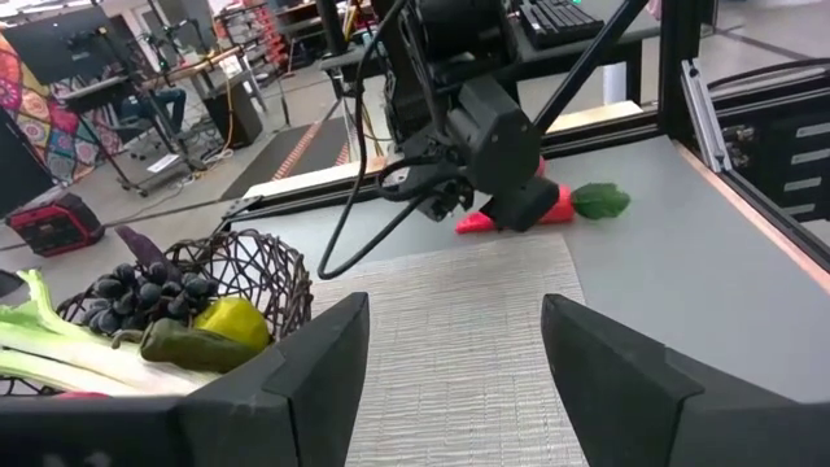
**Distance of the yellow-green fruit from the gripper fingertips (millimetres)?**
349 mm away.

